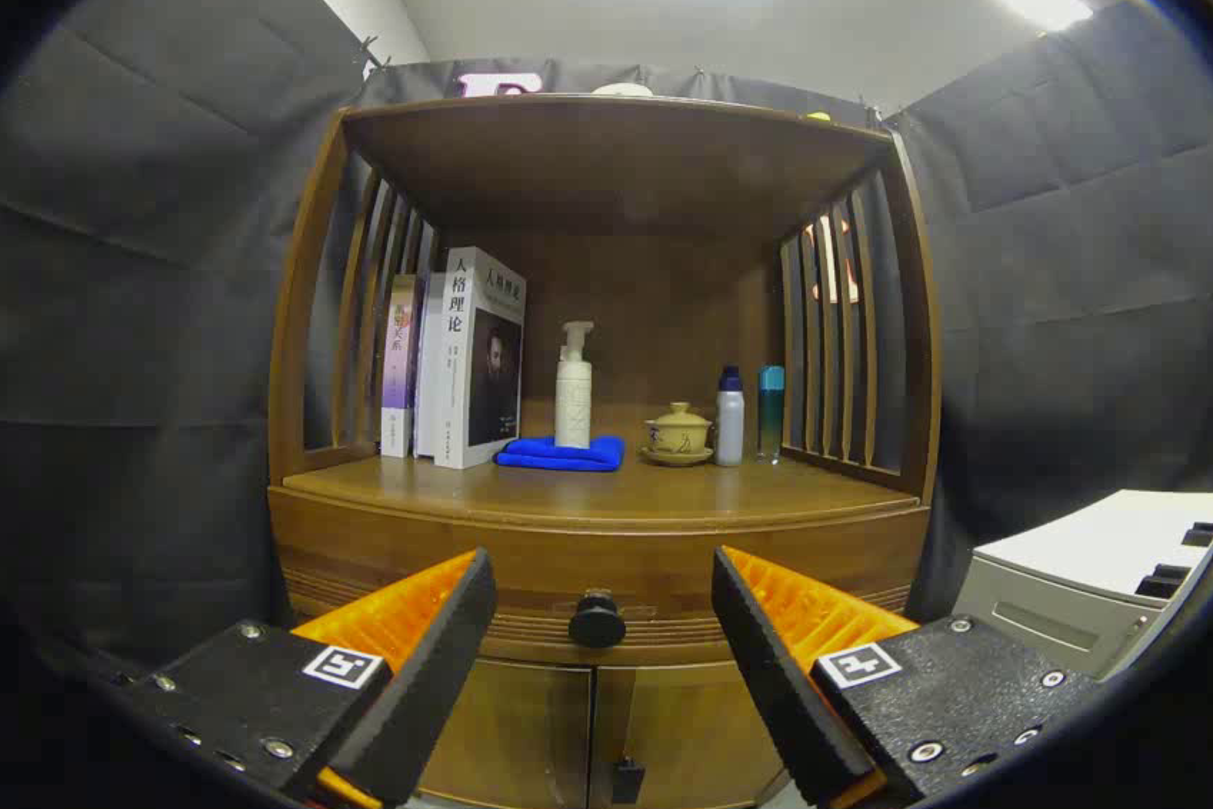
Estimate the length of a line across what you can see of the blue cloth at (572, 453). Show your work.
True size ≈ 13.6 cm
Opposite edges: (497, 453), (623, 453)
Size in pixels = 623 − 497 = 126 px
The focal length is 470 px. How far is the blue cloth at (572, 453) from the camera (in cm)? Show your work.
Depth = focal length × true size / size in pixels = 470 × 13.6 / 126 = 50.7 cm
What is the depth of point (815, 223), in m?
0.544
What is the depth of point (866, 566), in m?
0.286
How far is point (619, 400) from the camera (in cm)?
66.4
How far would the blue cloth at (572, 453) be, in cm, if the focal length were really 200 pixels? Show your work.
Depth = focal length × true size / size in pixels = 200 × 13.6 / 126 = 21.6 cm
